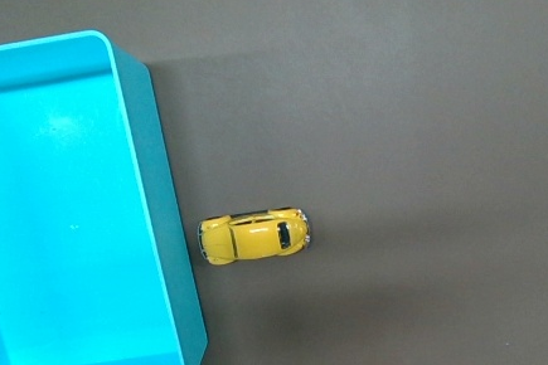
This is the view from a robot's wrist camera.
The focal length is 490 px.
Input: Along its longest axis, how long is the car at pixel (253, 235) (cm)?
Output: 10.9 cm
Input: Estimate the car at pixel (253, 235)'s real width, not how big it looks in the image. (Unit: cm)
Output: 4.6 cm
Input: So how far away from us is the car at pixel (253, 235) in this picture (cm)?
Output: 46.7 cm
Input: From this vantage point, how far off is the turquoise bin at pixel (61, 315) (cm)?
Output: 52.0 cm
